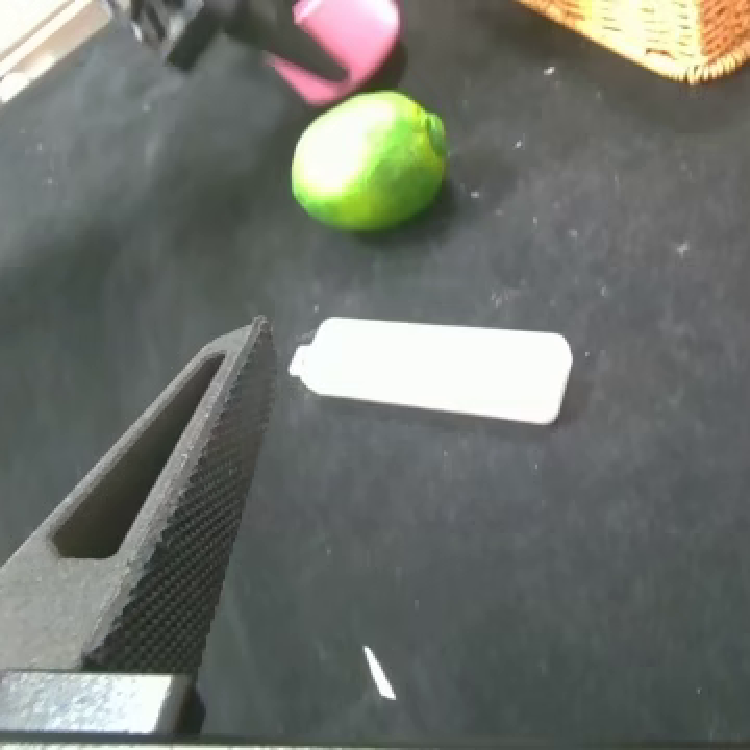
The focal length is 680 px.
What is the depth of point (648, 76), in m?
0.351
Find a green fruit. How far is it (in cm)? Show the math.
Pixel: (371, 153)
Edges: (294, 161), (444, 161)
Size in the image = 444 - 294 = 150 px
Physical size ~ 7.5 cm
Depth = focal length * physical size / size in the image = 680 * 7.5 / 150 = 34.0 cm
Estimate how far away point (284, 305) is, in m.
0.369
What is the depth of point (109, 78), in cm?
58.7
